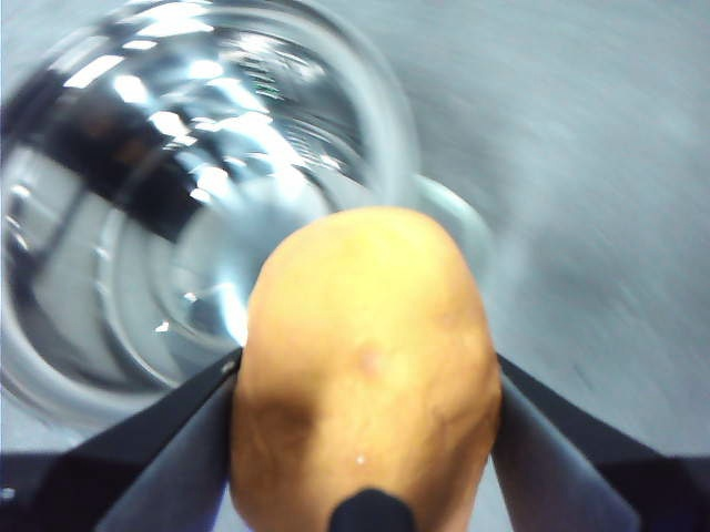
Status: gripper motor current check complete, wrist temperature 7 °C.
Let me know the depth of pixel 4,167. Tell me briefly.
27.3 centimeters or so.
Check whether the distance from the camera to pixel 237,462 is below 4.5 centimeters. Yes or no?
No
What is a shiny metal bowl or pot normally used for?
It is normally used for holding, mixing or cooking food.
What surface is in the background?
It is a plain grey surface.
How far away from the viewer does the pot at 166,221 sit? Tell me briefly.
That's 34.1 centimeters.
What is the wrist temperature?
7 °C
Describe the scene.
A rounded yellow-orange object is close to the camera, between two dark gripper fingers. Behind it is a shiny, round metal vessel with bright reflections inside. The background is a plain grey surface, somewhat out of focus.
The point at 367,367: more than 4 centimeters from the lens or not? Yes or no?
Yes
